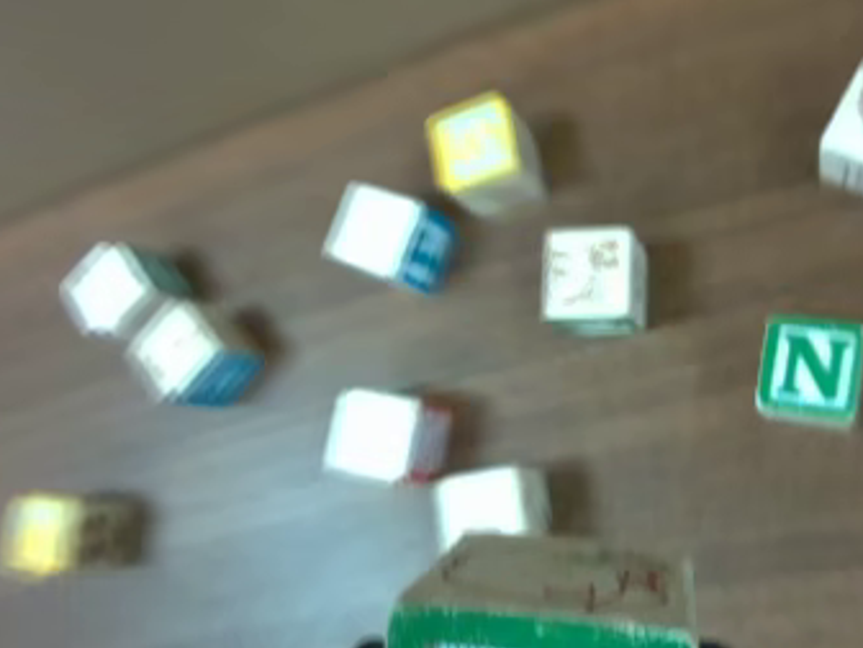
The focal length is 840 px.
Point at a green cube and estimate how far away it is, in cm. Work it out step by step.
Position in the image: (812, 371)
Endpoints: (804, 423), (820, 319)
Size in pixels = √((820 - 804)² + (423 - 319)²) = 105 px
Actual size ≈ 3.3 cm
Depth = focal length · actual size / size in pixels = 840 · 3.3 / 105 = 26.4 cm
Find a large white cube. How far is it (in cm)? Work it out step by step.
Position in the image: (389, 428)
Endpoints: (328, 427), (445, 447)
Size in pixels = √((445 - 328)² + (447 - 427)²) = 119 px
Actual size ≈ 4.3 cm
Depth = focal length · actual size / size in pixels = 840 · 4.3 / 119 = 30.4 cm
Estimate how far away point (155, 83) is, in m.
0.35
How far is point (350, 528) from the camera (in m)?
0.33
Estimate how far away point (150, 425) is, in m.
0.37
